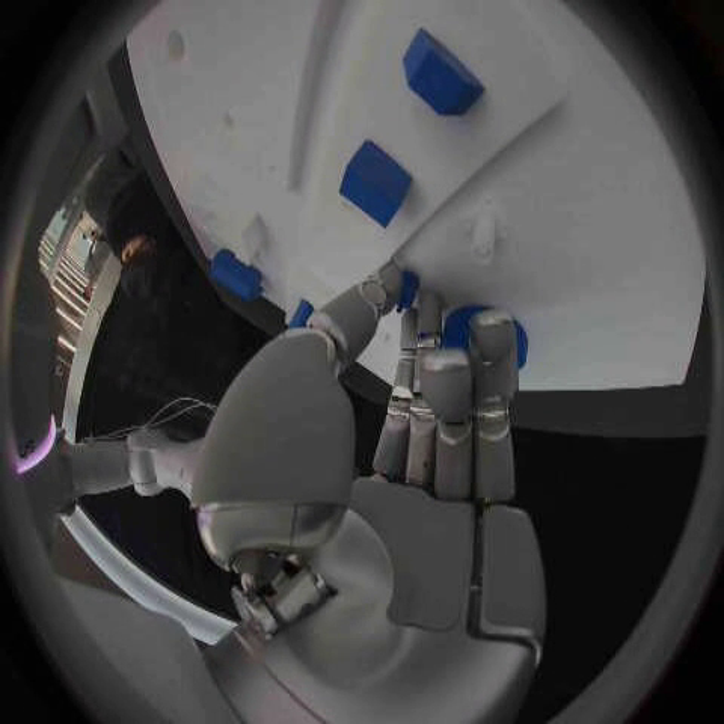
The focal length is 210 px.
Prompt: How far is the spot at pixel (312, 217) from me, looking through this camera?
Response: Around 0.108 metres.

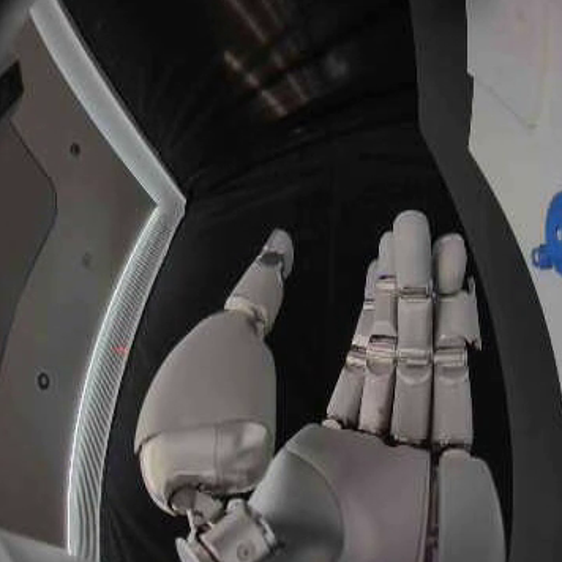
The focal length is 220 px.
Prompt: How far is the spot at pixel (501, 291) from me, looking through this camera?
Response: Around 0.205 metres.

